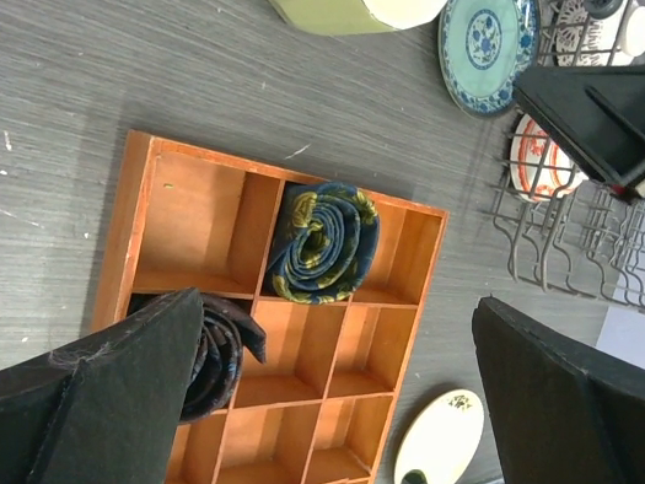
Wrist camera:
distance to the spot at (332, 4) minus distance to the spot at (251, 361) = -13.1 cm
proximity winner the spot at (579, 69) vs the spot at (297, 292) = the spot at (579, 69)
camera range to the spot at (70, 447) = 8.0 cm
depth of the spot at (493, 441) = 67.1 cm
